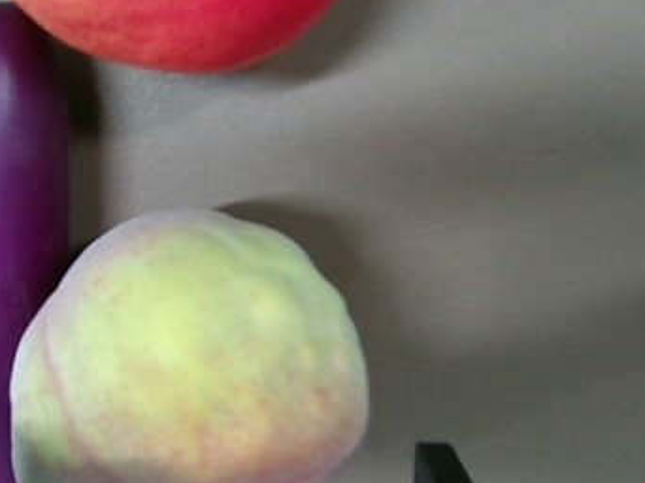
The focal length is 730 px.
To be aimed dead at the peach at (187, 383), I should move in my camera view up.
